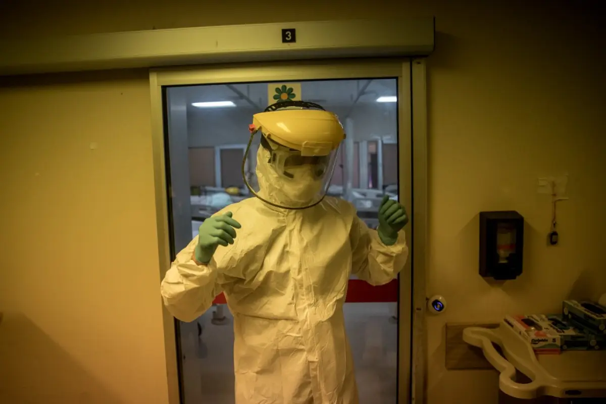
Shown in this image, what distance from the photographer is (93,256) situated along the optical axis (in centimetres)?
161

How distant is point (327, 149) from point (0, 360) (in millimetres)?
1782

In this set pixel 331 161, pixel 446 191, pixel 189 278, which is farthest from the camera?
pixel 446 191

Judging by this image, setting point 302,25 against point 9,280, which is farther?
point 9,280

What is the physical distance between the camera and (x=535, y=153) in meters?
1.45

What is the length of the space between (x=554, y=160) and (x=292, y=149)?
1079mm

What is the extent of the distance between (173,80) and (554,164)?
1.52m

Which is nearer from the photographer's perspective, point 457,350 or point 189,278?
point 189,278

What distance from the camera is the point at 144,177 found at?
1560 mm

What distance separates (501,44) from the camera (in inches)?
56.0

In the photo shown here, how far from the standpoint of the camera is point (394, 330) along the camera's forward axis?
1726mm

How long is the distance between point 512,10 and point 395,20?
49 centimetres

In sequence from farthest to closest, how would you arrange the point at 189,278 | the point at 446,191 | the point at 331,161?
the point at 446,191, the point at 331,161, the point at 189,278

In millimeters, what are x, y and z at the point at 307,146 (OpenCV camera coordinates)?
(12, -153, 1035)

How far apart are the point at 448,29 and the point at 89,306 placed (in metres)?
1.87

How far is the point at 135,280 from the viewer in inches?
63.1

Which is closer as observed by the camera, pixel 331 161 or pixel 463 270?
pixel 331 161

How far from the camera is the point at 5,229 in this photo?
64.4 inches

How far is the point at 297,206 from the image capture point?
3.86 ft

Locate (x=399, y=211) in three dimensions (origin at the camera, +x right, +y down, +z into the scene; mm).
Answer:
(308, 31, 1193)

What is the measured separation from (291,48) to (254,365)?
107 centimetres

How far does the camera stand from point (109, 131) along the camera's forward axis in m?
1.56

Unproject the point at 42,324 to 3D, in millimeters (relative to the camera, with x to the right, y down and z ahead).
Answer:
(-1157, 547, 1665)
